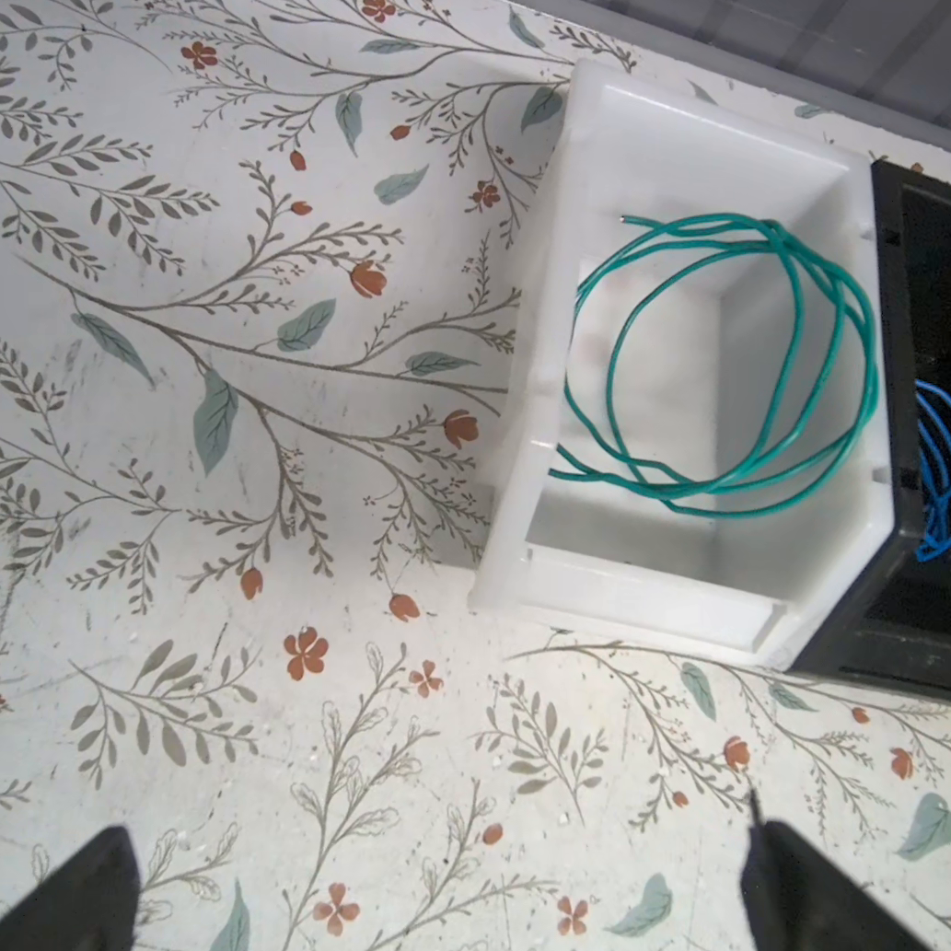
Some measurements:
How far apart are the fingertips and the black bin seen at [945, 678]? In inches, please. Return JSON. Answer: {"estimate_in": 9.4}
